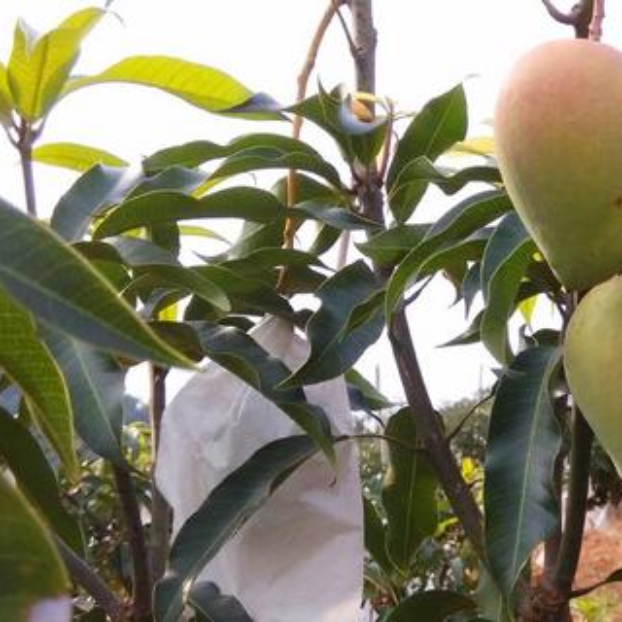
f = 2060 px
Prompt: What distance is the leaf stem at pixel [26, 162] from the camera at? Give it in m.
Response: 1.333 m

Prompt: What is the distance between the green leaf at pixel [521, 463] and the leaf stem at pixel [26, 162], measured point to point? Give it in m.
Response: 0.473 m

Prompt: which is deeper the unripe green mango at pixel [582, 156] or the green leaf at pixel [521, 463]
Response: the green leaf

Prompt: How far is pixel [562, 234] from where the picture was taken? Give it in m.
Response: 0.904 m

